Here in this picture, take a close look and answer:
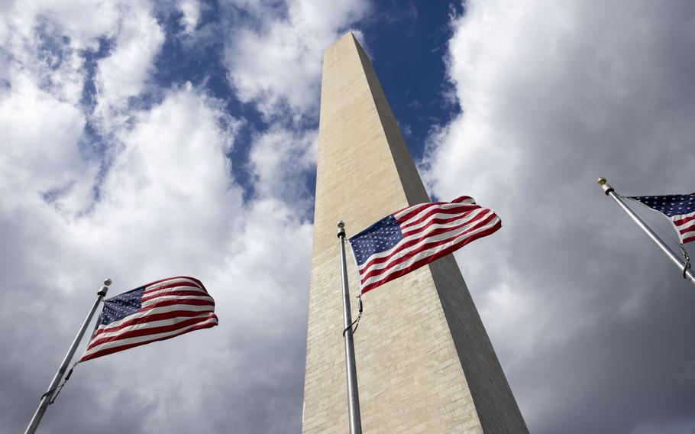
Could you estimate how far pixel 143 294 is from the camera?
1063cm

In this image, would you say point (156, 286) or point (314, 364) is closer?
point (156, 286)

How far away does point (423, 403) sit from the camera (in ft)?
37.7

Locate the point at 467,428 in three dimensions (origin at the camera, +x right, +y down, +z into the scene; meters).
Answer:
(2.75, 4.83, 10.40)

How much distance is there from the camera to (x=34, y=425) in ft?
28.0

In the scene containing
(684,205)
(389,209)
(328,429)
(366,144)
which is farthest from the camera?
(366,144)

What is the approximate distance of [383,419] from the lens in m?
11.9

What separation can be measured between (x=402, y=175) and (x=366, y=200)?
2.14 meters

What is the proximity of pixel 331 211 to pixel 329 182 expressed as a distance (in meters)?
2.23

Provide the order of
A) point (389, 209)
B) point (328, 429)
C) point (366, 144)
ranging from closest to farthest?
point (328, 429)
point (389, 209)
point (366, 144)

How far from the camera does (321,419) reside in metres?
12.8

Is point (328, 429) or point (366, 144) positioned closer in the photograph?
point (328, 429)

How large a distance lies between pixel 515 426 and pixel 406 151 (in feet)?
51.0

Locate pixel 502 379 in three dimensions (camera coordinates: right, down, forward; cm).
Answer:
(494, 518, 1452)

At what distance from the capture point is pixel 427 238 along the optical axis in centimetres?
910

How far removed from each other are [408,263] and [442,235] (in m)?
0.96

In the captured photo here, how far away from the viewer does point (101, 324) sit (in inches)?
396

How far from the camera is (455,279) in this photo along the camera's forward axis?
1702 centimetres

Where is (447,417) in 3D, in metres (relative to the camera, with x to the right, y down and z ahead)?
(2.40, 4.79, 10.88)

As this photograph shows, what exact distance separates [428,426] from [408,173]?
12778 mm

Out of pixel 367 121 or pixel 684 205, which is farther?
pixel 367 121

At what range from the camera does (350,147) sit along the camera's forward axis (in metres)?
22.8

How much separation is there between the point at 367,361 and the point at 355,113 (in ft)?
51.0
